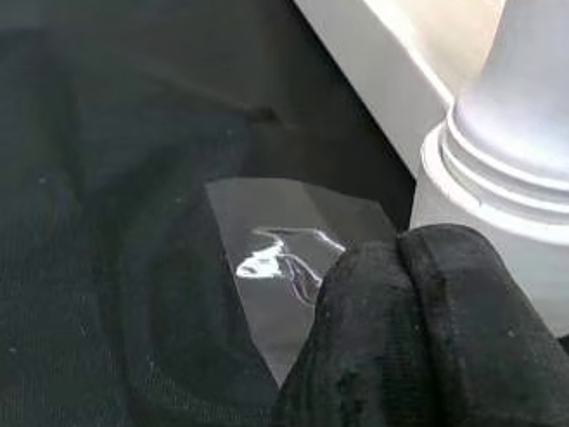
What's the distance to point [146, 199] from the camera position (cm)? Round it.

Looks like 19 centimeters.

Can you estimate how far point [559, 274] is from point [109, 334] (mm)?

~96 millimeters

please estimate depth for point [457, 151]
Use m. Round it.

Roughly 0.14 meters from the viewpoint.

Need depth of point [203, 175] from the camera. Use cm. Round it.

Point [203, 175] sits about 20 centimeters away.

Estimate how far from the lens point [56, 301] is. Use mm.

Roughly 163 millimeters from the viewpoint.

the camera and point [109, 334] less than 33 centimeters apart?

yes

